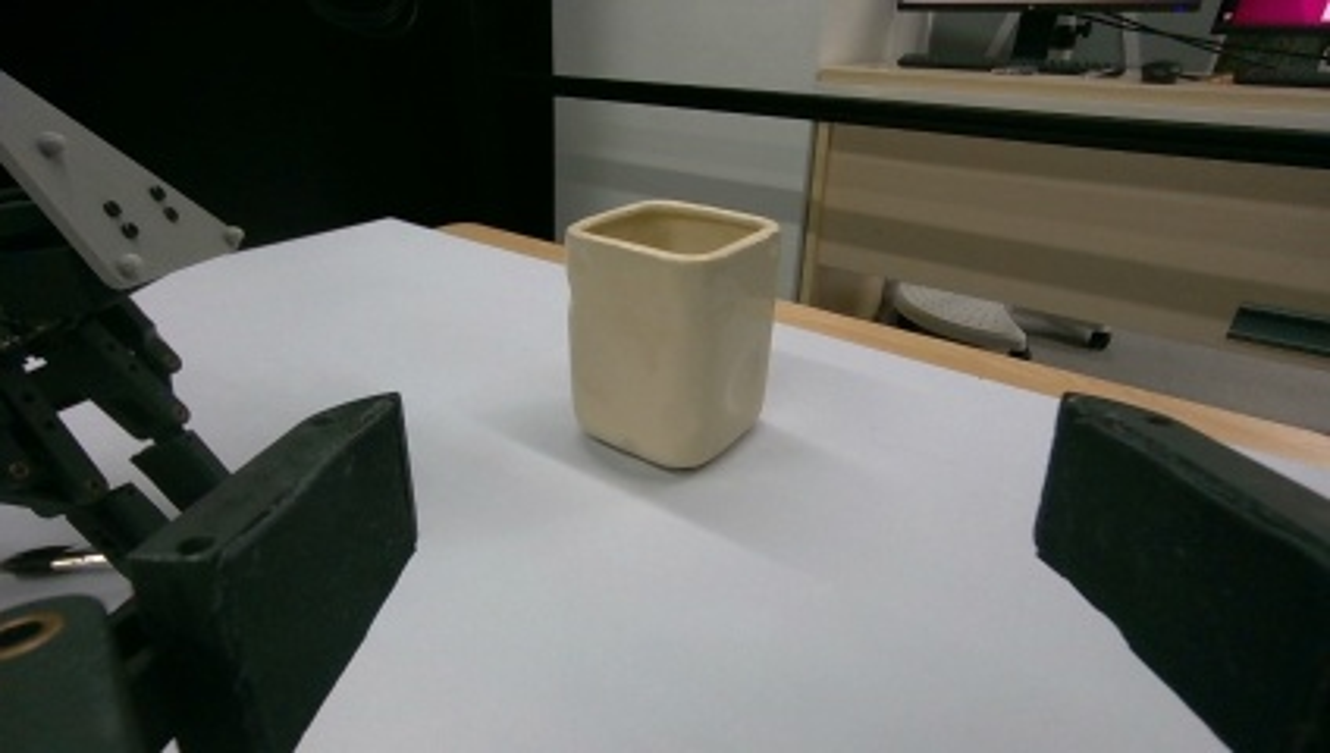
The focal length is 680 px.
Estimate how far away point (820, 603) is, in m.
0.248
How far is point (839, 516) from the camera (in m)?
0.295
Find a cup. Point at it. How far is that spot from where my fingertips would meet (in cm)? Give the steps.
Where the fingertips would meet: pixel (717, 416), depth: about 11.2 cm
Cup: pixel (672, 258), depth: about 26.9 cm
Forward = object depth - fingertip depth = 26.9 - 11.2 = 15.7 cm
Right of the fingertips: about -0.5 cm
Down from the fingertips: about -5.3 cm
Straight-line distance = sqrt(forward^2 + right^2 + down^2) = sqrt(15.7^2 + (-0.5)^2 + (-5.3)^2) = 16.6 cm
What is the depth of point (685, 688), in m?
0.215
